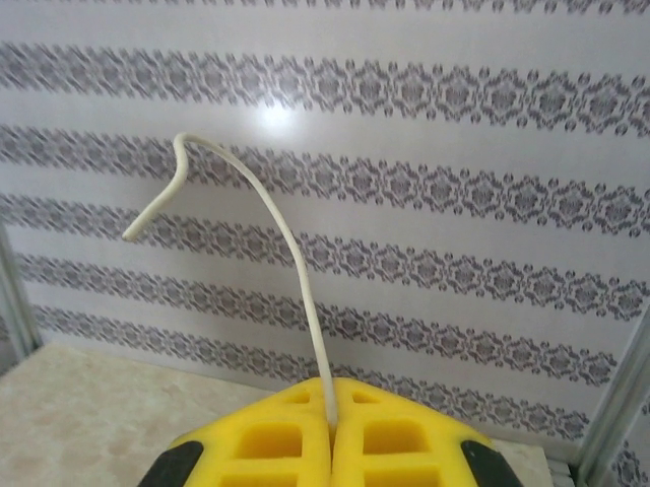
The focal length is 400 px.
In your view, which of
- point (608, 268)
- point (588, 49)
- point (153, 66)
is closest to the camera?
point (588, 49)

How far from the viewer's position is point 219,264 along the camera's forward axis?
74.3cm

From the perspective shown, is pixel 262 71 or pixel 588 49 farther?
pixel 262 71

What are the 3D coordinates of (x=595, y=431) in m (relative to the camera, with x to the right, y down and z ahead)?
(0.469, 0.320, 0.686)

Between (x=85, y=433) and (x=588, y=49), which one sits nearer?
(x=588, y=49)

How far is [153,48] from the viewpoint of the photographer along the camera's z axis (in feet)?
1.986

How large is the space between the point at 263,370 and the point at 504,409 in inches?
18.45

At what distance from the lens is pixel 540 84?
19.96 inches

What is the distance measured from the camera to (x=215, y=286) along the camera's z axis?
76.7 cm

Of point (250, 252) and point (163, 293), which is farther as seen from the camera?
point (163, 293)

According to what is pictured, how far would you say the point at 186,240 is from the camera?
739mm

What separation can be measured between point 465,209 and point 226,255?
16.45 inches

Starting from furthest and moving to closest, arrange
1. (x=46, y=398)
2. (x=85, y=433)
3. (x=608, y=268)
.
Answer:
1. (x=46, y=398)
2. (x=85, y=433)
3. (x=608, y=268)

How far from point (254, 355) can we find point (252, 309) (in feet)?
0.366

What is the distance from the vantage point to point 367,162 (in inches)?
23.71

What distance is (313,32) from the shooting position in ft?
1.795

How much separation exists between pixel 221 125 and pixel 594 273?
61.1cm

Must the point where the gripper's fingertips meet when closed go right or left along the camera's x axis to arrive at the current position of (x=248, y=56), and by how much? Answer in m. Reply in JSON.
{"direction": "left", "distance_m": 0.113}

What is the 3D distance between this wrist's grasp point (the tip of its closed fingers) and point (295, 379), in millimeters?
762

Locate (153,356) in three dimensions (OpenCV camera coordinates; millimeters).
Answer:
(-382, 243, 885)

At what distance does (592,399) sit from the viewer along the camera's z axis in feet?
2.213

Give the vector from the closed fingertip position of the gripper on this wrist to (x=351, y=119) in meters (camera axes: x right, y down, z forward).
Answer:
(0.038, -0.223, 0.488)

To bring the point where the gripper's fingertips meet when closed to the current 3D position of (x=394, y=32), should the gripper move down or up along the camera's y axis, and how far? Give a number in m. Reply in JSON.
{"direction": "up", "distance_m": 0.319}

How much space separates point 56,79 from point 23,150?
16.7 centimetres

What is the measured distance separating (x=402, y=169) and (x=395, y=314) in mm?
255

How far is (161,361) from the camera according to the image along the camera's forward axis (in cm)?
88.5

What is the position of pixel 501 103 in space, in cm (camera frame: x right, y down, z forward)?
(23.4, -19.1, 52.7)
